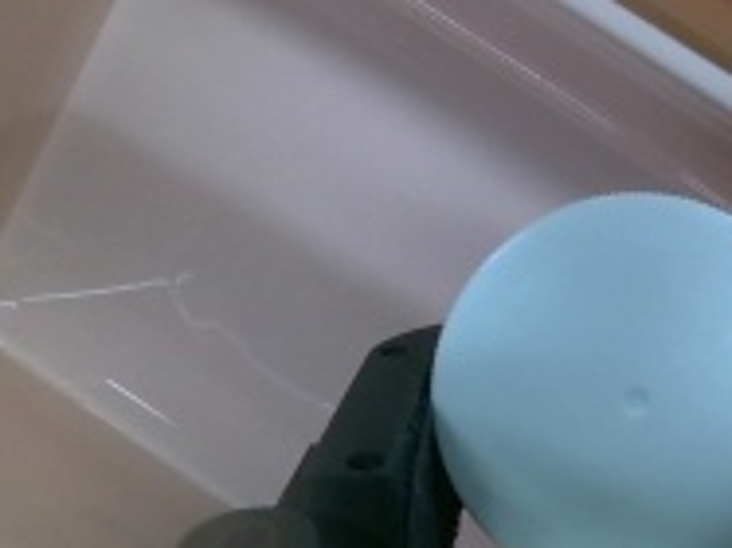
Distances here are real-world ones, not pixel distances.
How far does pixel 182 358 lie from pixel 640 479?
19.2 centimetres

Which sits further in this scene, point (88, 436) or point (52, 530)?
point (88, 436)

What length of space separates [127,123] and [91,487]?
9.9 centimetres

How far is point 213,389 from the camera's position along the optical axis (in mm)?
253

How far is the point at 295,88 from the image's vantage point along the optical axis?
236 mm

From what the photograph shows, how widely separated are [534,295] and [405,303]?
0.490 feet

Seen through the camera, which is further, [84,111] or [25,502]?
[84,111]

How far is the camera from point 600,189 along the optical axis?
212mm

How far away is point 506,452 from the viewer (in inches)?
3.28

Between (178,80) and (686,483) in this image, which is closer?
(686,483)

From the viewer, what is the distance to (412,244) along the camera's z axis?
23.0cm

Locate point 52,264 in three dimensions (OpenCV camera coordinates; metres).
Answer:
(-0.086, -0.002, 0.265)

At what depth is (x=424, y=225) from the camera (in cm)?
22.9

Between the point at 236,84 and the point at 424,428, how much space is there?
6.81 inches

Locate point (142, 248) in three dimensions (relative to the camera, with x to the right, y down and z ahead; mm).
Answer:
(-60, -6, 255)

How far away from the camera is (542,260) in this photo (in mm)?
84

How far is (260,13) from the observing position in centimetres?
23.7

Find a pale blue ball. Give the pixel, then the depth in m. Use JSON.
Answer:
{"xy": [636, 397], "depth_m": 0.079}
